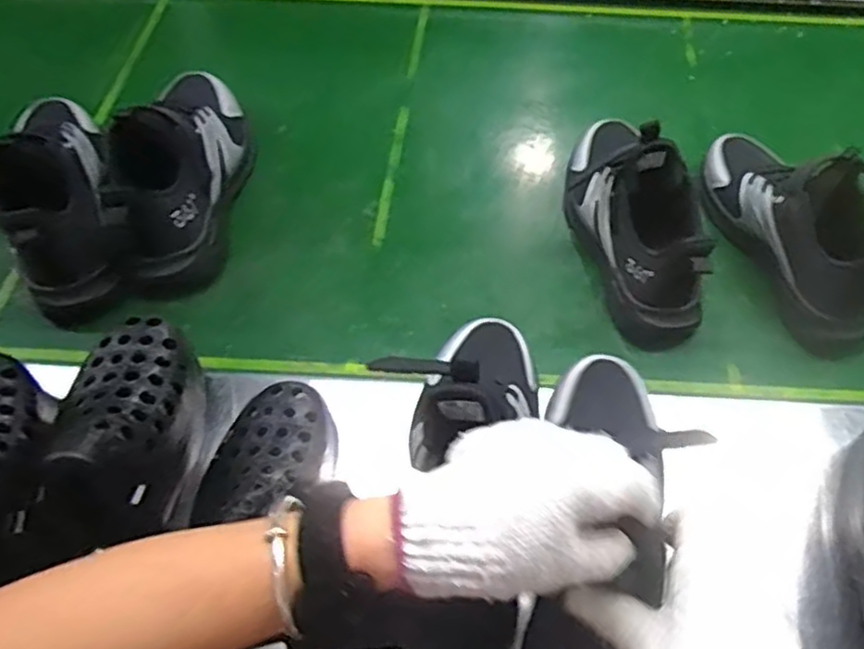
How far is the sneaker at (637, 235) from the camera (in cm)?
61.0
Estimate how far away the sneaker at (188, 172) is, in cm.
63.8
